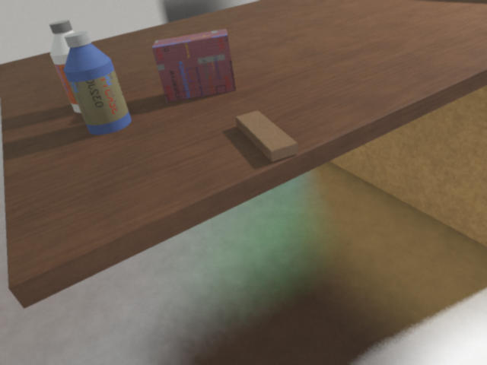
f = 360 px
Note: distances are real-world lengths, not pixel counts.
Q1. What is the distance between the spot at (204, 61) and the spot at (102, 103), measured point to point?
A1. 167 mm.

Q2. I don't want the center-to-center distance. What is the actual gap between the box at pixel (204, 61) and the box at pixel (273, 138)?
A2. 127 mm.

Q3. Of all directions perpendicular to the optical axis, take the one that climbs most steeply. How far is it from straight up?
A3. 34 deg.

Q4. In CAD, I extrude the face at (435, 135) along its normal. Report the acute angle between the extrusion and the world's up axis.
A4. 90 deg.

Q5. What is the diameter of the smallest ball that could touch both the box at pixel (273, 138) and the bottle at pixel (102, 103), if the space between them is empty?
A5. 170 mm.

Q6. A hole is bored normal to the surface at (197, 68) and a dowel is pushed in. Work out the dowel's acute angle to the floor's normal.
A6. 90 deg.

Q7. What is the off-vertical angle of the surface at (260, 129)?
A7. 90 deg.

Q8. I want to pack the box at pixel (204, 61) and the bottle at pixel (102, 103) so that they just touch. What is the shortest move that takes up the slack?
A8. 67 mm.

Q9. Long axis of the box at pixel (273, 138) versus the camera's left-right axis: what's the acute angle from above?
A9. 69 deg.

